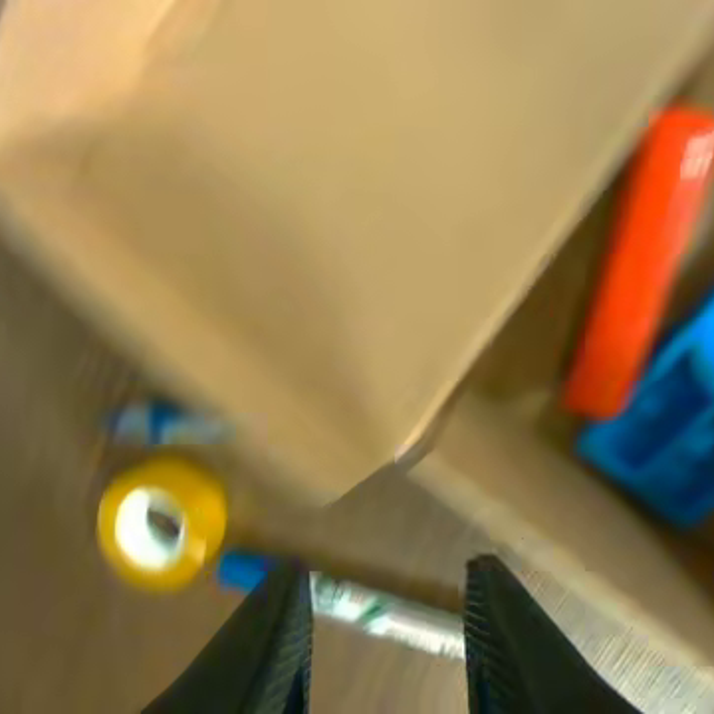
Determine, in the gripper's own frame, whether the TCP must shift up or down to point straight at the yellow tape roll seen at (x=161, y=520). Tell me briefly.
Move down.

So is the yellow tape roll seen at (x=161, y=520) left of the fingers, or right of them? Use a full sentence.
To bring the tool in line with the yellow tape roll seen at (x=161, y=520), nudge it left.

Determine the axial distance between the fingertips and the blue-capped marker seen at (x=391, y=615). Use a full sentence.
Only counting the approach direction, the blue-capped marker seen at (x=391, y=615) is forward of the fingertip plane by 13.0 centimeters.

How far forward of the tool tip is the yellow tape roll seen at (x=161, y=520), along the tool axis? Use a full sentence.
For the fingertips to be even with the yellow tape roll seen at (x=161, y=520), the arm must advance 15.8 centimeters.

